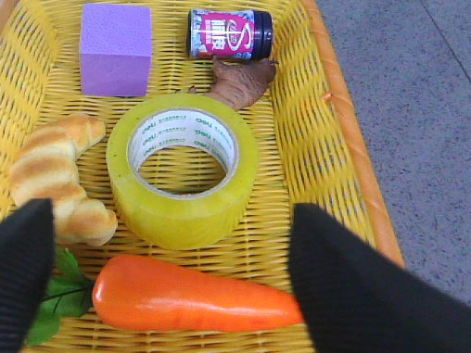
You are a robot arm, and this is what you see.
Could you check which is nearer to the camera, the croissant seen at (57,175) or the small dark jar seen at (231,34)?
the croissant

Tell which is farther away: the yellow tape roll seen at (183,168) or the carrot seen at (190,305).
the yellow tape roll

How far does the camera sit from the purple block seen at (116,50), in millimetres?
381 millimetres

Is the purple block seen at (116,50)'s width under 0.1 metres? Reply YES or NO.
YES

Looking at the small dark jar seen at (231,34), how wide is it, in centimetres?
4.5 centimetres

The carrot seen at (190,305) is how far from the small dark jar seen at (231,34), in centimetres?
24.9 centimetres

